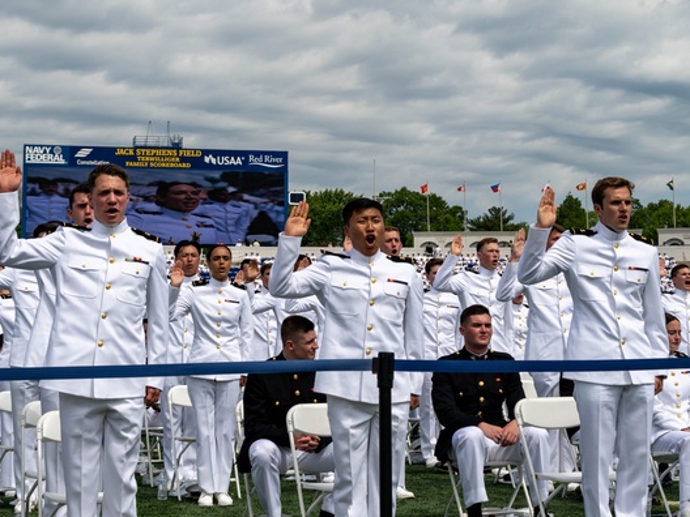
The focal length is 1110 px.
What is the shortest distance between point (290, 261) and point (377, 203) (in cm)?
72

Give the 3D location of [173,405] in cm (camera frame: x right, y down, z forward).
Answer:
(-168, 144, 1076)

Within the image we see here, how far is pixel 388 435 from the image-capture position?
5.05 m

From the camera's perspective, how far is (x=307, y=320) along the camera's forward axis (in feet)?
24.7

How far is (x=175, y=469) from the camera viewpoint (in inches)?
376

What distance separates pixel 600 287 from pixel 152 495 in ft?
16.4

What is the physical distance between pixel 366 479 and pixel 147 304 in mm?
1533

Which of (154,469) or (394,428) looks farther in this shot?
(154,469)

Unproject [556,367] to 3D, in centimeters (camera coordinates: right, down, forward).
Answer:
(109, 57, 577)

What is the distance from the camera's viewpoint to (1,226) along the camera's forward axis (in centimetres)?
529

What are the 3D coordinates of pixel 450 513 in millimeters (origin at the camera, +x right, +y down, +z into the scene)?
(781, 1902, 8257)

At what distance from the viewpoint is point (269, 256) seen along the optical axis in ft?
193

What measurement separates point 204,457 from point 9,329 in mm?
2468

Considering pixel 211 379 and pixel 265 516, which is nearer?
pixel 265 516

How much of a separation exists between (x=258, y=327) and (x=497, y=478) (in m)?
4.24

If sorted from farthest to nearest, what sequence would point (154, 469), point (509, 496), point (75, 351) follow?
point (154, 469)
point (509, 496)
point (75, 351)

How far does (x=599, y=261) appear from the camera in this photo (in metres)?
6.65

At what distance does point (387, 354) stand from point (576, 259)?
2.13 meters

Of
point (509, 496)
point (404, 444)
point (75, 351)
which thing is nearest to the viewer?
point (75, 351)

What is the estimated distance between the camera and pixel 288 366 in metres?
5.08

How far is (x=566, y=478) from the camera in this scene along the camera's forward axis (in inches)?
262

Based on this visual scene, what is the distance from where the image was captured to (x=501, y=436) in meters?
7.62

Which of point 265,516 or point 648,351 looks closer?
point 648,351
